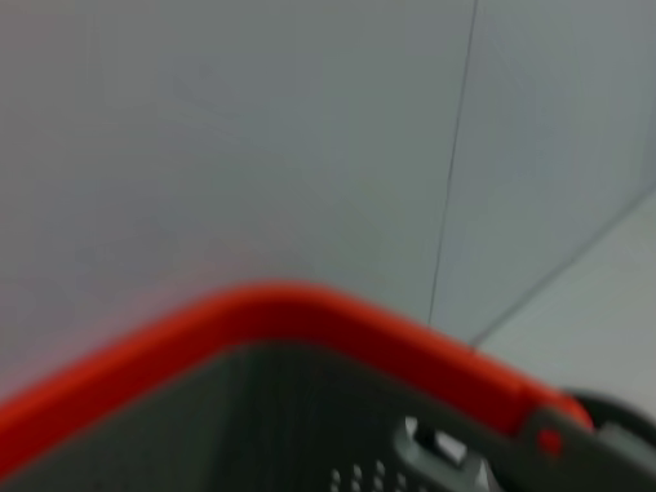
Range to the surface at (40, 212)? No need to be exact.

I'd estimate 24 centimeters.

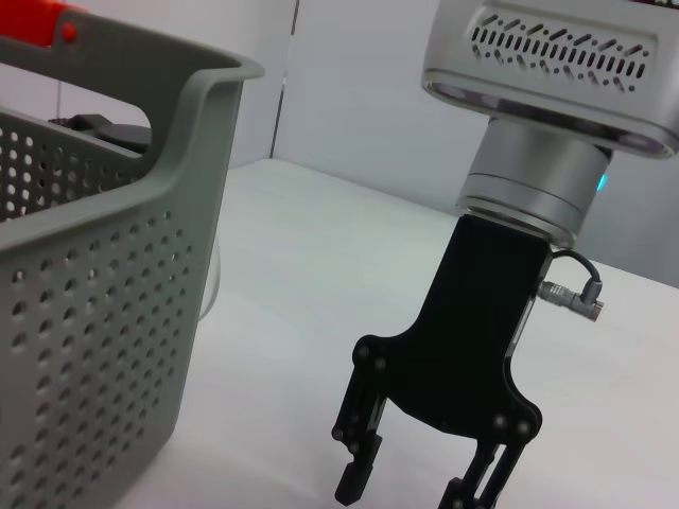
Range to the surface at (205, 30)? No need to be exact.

I'd estimate 65 centimeters.

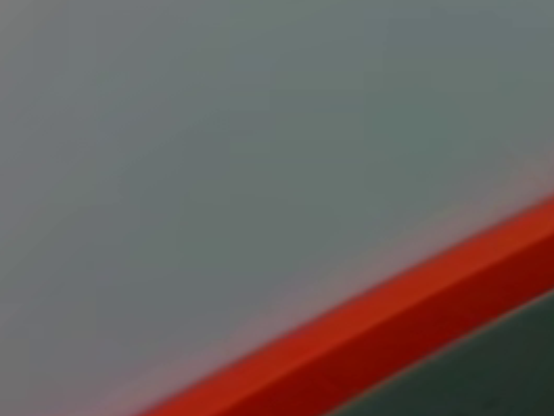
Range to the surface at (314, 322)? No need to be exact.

I'd estimate 28 centimeters.

